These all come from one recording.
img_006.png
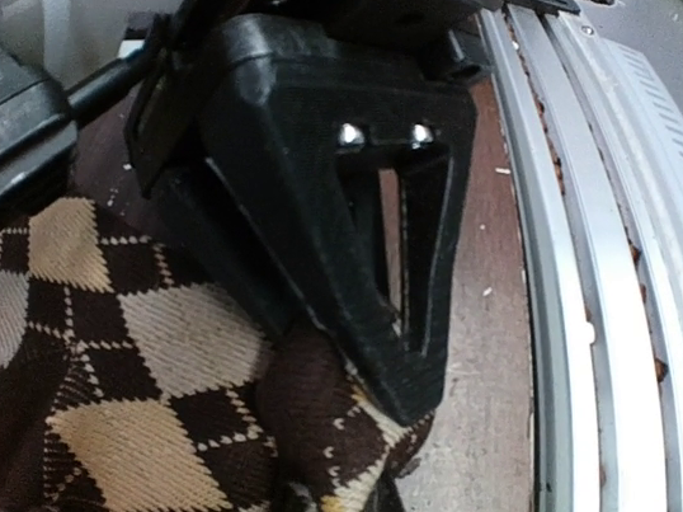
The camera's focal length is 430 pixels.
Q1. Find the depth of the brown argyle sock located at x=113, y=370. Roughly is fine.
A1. approx. 10 centimetres

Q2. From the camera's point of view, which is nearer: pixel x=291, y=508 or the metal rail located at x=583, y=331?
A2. pixel x=291, y=508

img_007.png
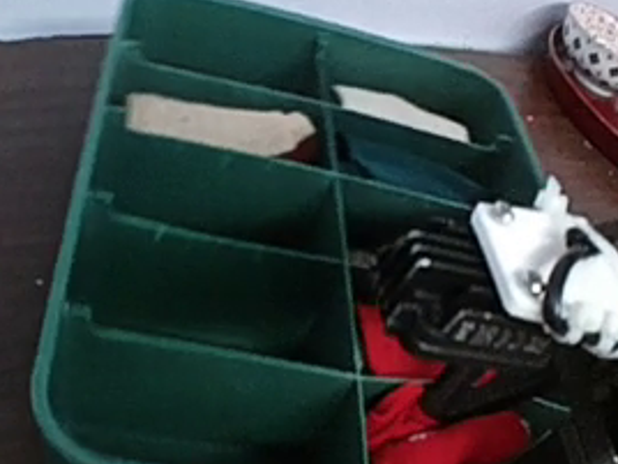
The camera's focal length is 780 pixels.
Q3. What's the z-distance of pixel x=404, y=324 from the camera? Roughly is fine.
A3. approx. 20 centimetres

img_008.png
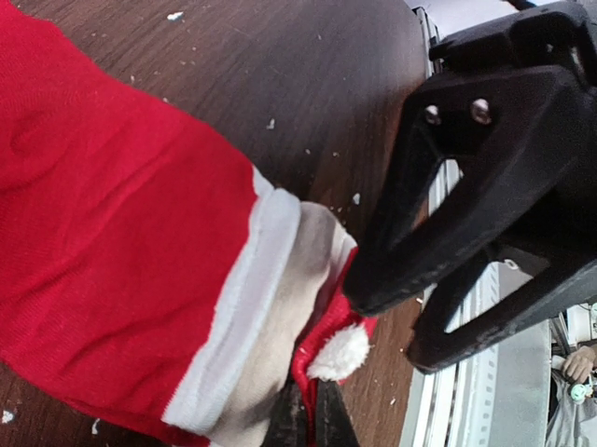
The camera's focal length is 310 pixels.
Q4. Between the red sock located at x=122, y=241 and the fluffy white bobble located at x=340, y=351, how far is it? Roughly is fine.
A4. approx. 7 centimetres

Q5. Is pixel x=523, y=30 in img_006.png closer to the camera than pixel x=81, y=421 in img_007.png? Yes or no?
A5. yes

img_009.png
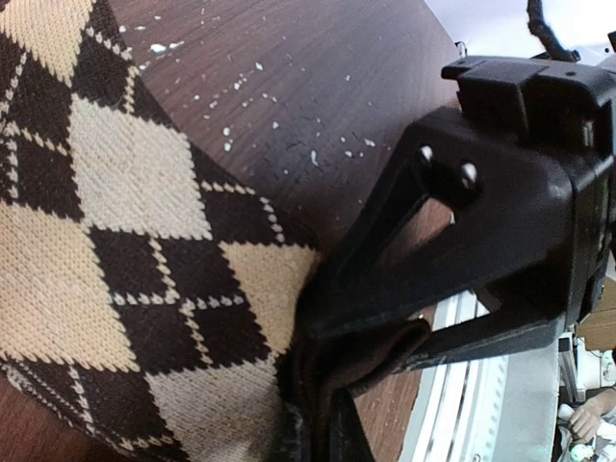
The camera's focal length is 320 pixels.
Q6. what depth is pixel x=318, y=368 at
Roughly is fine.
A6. approx. 9 centimetres

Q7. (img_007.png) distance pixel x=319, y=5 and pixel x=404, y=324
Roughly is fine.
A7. approx. 47 centimetres

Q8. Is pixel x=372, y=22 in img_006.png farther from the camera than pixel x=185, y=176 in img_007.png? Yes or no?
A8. no

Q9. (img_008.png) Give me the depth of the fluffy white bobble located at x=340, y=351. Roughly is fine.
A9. approx. 9 centimetres

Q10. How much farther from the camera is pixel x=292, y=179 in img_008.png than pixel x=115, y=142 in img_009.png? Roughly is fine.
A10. 5 centimetres

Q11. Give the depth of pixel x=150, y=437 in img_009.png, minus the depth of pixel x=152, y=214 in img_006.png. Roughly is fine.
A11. -8 centimetres

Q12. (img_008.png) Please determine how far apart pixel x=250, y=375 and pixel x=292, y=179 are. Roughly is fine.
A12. approx. 7 centimetres

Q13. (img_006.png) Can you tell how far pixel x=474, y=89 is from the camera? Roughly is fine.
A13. approx. 19 centimetres

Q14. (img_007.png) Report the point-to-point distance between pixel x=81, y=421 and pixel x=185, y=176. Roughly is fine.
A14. approx. 12 centimetres

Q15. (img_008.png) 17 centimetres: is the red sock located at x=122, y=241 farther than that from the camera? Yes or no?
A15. no

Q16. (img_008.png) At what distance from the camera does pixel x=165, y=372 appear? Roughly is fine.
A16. approx. 7 centimetres

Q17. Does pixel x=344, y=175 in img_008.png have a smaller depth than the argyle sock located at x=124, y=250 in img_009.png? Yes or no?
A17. no

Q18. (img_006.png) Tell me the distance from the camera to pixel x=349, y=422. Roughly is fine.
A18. approx. 8 centimetres

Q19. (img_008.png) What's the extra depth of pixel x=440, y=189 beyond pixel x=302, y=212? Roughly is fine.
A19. approx. 11 centimetres

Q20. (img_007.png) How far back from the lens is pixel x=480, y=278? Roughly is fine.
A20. approx. 20 centimetres

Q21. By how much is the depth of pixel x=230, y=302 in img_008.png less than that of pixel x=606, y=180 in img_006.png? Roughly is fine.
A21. 8 centimetres

